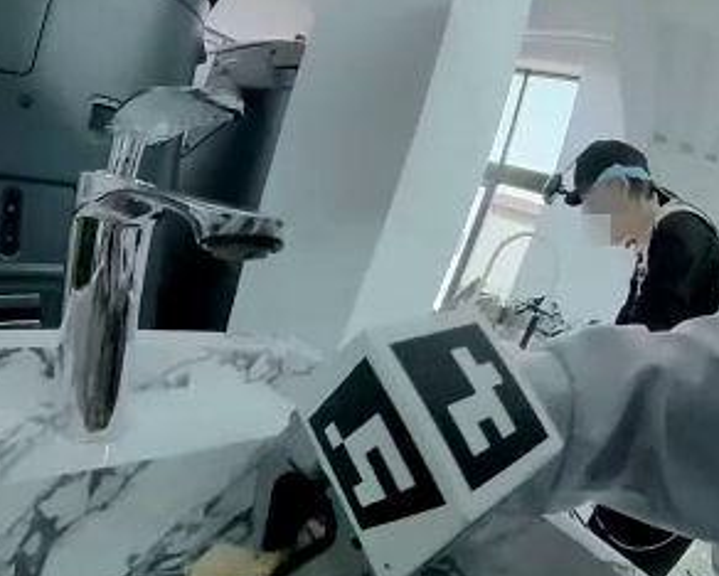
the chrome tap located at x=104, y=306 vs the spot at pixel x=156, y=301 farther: spot at pixel x=156, y=301
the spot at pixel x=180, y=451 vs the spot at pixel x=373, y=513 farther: spot at pixel x=180, y=451
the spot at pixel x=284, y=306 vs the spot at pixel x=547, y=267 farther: spot at pixel x=547, y=267
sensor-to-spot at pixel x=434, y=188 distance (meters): 0.532
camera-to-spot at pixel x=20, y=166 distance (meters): 0.366
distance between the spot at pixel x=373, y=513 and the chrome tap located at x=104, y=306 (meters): 0.163
